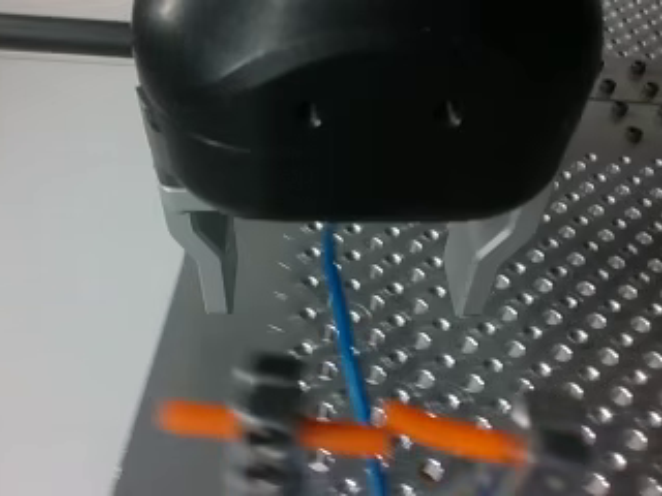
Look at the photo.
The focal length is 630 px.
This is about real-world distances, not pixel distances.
Judging from the image, how far is the spot at (83, 110) from the spot at (100, 311)?
=> Approximately 0.174 metres.
is the spot at (100, 311) more distant from the lens than the spot at (9, 213)
=> Nope.
From where this photo was taken, how far away is the spot at (83, 110)?
=> Approximately 0.396 metres.
